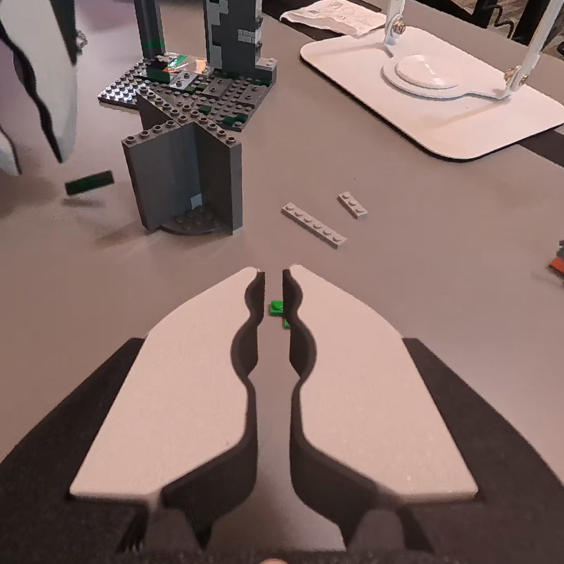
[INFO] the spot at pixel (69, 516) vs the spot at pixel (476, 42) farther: The spot at pixel (476, 42).
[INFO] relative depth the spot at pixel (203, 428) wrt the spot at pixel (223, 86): -29 centimetres.
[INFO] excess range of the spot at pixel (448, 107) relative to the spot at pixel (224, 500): 30 centimetres.
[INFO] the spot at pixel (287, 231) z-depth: 27 centimetres.
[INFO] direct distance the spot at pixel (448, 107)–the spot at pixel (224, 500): 39 centimetres.
